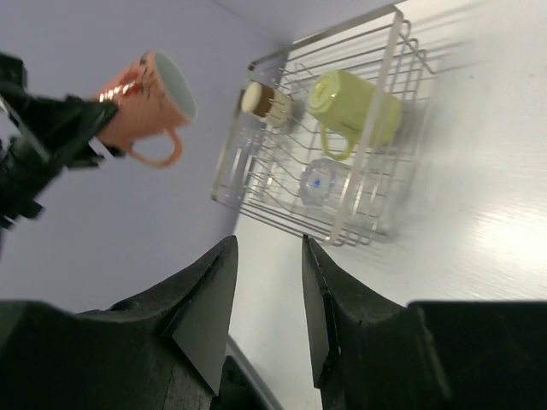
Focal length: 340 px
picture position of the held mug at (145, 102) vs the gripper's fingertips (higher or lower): Higher.
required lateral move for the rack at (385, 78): Right.
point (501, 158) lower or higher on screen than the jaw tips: Higher.
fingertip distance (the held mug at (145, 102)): 253 mm.
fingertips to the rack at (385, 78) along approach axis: 302 mm.
